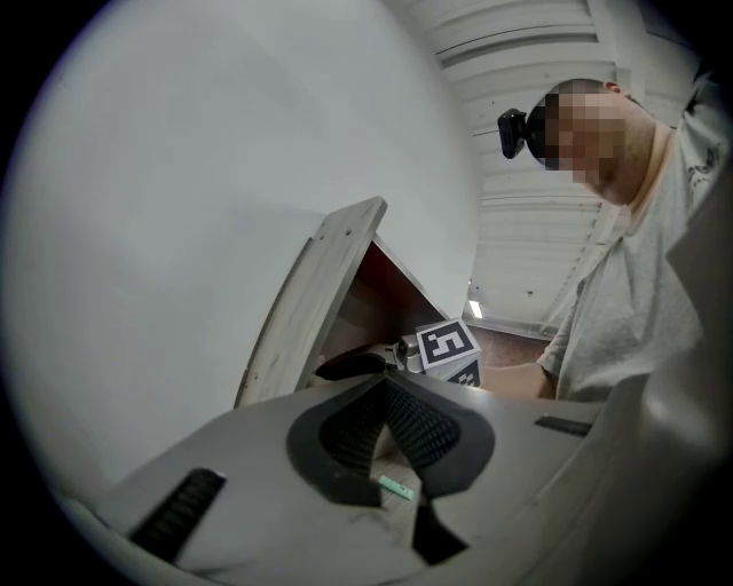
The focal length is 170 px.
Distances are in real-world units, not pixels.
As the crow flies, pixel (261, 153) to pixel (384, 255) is 239 millimetres.
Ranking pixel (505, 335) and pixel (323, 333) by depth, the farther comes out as pixel (505, 335).
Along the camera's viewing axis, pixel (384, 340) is 433 millimetres out.
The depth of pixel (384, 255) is 212 millimetres.
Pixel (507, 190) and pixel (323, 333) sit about 2083 millimetres from each other.
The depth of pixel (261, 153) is 188 millimetres.
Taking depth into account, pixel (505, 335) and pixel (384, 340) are 5943 millimetres apart.
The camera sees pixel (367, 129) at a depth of 315 millimetres.
